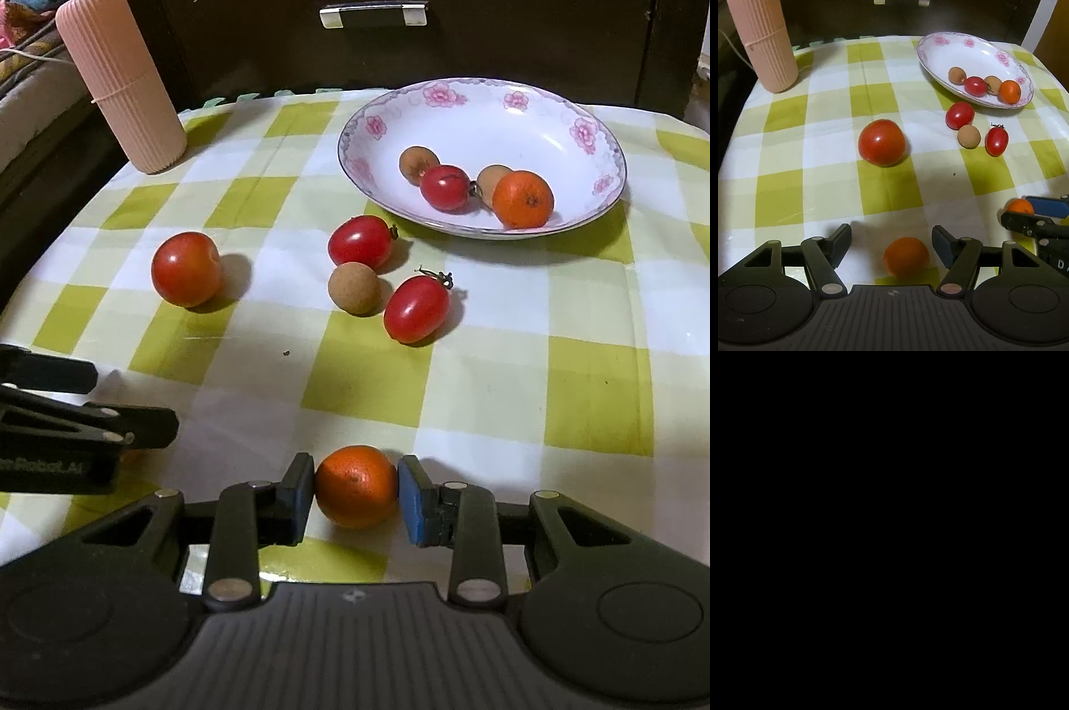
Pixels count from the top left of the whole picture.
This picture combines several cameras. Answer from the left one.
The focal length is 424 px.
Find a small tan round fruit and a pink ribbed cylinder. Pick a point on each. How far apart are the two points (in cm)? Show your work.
Small tan round fruit: pixel (354, 287), depth ≈ 20.6 cm
Pink ribbed cylinder: pixel (123, 80), depth ≈ 24.0 cm
Difference across the image ≈ 26.1 cm
Depth difference = 24.0 − 20.6 = 3.4 cm
Straight-line distance = √(difference across the image² + depth difference²) = √(26.1² + 3.4²) = 26.3 cm
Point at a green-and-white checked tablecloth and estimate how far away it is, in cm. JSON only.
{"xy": [492, 381], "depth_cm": 18.8}
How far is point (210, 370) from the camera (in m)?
0.216
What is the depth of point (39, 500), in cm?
18.9
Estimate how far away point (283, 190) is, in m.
0.279
